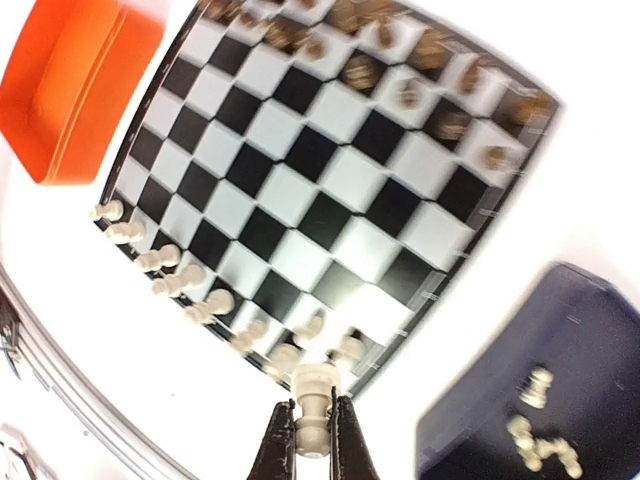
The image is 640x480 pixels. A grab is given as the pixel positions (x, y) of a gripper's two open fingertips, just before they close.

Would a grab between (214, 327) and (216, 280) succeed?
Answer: Yes

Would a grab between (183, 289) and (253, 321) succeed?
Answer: No

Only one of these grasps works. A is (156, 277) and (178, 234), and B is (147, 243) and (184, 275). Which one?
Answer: A

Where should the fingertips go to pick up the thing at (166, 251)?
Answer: [[153, 281], [180, 227]]

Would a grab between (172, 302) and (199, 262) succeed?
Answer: Yes

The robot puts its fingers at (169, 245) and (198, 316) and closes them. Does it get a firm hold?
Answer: No

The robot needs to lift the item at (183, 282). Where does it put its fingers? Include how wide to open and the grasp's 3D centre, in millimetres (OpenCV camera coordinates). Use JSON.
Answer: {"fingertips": [[175, 263], [191, 297]], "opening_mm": 27, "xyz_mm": [-93, 29, 233]}

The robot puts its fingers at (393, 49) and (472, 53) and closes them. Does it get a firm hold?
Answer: Yes

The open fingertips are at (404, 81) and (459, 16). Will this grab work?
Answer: No

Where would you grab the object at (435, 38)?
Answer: [[387, 32], [478, 64]]

